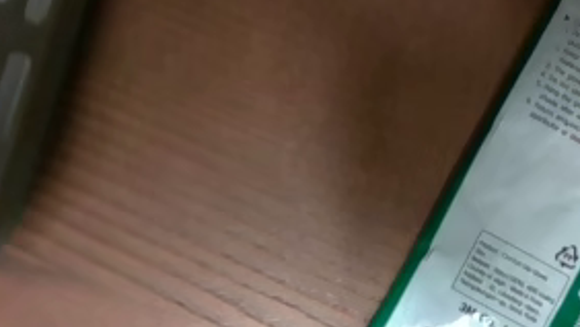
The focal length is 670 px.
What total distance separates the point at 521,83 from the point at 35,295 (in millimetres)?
182

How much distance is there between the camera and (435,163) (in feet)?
0.754

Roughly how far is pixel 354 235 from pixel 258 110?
2.17 inches

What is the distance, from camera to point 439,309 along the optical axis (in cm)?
21.8

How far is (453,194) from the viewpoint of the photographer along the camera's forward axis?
0.726ft

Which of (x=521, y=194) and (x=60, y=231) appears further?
(x=60, y=231)

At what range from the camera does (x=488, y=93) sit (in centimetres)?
22.8

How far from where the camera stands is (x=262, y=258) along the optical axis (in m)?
0.238

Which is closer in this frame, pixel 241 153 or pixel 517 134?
pixel 517 134

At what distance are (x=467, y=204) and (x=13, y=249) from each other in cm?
15.7

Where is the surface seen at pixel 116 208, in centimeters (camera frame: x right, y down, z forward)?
(-5.9, 1.6, 24.6)

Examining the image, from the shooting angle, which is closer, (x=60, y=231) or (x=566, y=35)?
(x=566, y=35)

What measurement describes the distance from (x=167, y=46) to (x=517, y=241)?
0.453 ft

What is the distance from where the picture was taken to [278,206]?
0.238 meters

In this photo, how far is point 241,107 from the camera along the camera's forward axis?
24.1 centimetres

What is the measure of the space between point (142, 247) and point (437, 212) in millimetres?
103

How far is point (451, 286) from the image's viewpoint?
0.217 meters

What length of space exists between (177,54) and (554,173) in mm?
136

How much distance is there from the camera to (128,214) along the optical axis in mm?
245

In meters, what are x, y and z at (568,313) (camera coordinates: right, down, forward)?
(0.092, 0.050, 0.207)

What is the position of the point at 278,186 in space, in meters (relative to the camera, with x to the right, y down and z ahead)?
(-0.003, 0.008, 0.238)
